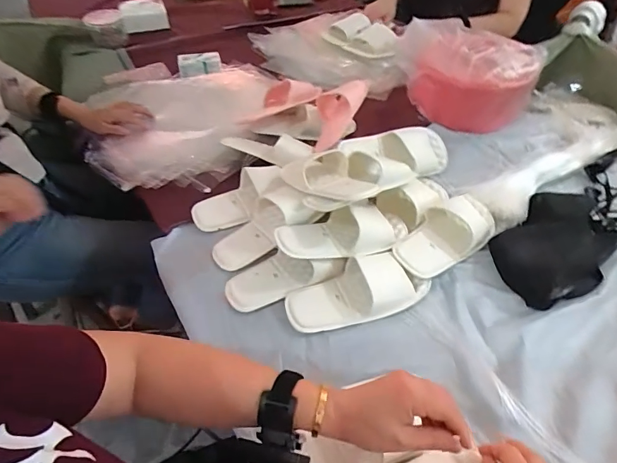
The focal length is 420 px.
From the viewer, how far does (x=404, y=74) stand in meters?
1.104

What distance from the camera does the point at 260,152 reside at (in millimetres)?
867

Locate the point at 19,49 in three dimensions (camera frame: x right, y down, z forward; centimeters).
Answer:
(-76.2, -48.0, 111.1)

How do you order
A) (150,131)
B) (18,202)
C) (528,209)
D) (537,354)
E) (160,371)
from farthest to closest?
(150,131) → (528,209) → (537,354) → (18,202) → (160,371)

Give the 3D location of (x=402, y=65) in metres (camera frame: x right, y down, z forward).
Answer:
(0.251, -0.443, 1.123)

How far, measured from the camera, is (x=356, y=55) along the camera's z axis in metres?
1.221

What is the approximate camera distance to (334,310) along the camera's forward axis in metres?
0.631

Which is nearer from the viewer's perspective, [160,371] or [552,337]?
[160,371]

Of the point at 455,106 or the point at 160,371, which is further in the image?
the point at 455,106

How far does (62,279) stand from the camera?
2.759 ft

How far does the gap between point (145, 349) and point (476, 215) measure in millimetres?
578

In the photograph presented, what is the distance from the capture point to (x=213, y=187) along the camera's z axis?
84.2 cm

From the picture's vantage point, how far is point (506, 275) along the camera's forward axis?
0.658 metres

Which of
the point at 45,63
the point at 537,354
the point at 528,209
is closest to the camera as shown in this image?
the point at 537,354

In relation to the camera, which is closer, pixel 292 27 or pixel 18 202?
pixel 18 202

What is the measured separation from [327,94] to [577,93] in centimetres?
93.8

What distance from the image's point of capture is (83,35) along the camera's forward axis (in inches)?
47.52

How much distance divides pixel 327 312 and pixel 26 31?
111.9cm

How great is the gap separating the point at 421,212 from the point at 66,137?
2.736ft

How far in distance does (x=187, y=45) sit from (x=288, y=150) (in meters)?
0.626

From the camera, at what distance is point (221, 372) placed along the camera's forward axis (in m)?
0.413

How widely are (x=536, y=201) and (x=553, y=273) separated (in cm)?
19.2

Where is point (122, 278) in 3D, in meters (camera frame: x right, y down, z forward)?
(-0.434, 0.110, 0.981)
